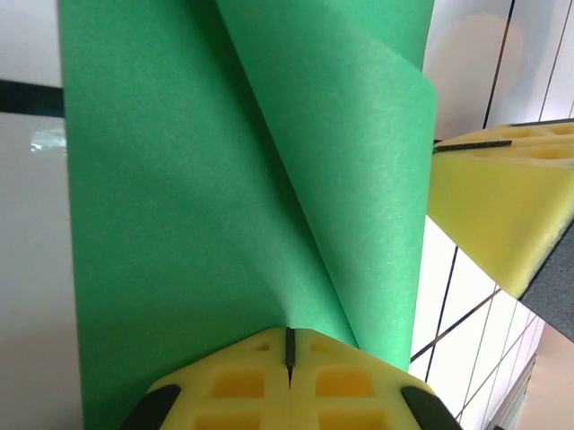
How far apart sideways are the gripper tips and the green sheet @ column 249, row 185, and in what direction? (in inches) Left by 0.4 in
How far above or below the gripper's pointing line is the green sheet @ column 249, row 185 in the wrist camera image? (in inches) Up by 1.8 in
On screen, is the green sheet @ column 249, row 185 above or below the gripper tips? Above
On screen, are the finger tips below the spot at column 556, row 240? Yes
